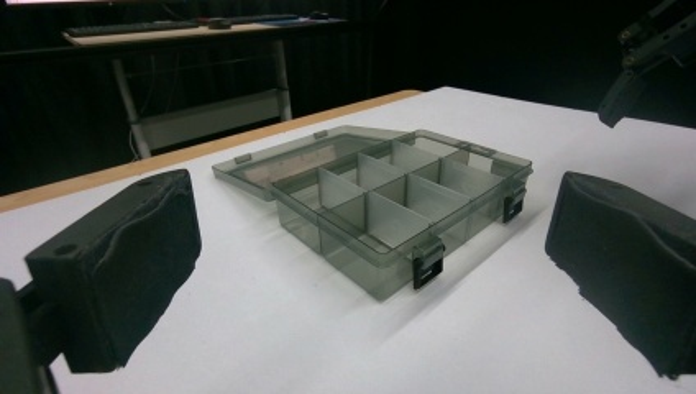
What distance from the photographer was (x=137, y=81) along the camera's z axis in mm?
1612

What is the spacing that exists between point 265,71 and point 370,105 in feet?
4.48

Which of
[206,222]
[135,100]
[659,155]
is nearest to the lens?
[206,222]

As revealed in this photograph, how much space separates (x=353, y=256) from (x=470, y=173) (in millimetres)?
141

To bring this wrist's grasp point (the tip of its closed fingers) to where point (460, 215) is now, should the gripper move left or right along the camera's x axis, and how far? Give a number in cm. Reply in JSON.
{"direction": "right", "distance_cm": 7.6}

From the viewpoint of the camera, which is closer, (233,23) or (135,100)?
(233,23)

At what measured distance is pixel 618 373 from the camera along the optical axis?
7.34 inches

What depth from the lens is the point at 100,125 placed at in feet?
5.47

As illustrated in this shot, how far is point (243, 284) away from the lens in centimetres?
25.3

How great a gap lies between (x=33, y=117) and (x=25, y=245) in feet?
5.50

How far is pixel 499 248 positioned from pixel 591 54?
0.72 metres

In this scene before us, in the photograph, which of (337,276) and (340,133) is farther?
(340,133)

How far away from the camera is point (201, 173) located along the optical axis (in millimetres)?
422

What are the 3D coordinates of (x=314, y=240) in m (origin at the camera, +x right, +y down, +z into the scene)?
(-0.027, 0.034, 0.280)

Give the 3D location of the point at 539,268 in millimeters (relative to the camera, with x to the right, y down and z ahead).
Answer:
(140, 52, 259)

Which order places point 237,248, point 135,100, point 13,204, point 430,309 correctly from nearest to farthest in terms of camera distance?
1. point 430,309
2. point 237,248
3. point 13,204
4. point 135,100

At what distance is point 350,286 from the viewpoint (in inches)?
9.80

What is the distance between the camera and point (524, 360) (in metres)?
0.20

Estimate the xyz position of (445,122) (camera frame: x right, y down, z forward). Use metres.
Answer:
(0.158, -0.122, 0.579)

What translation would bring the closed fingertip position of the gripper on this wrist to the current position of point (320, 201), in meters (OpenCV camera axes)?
(-0.030, 0.008, 0.225)

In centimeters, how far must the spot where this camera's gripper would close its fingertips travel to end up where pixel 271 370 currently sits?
13.9

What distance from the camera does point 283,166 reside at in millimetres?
415

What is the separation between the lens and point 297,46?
1.82 metres

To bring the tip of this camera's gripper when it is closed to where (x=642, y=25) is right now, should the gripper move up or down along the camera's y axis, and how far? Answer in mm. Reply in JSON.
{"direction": "up", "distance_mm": 125}

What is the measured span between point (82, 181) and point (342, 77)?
5.725 ft

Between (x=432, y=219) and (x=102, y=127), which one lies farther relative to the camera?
(x=102, y=127)

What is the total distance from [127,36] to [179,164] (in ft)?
2.88
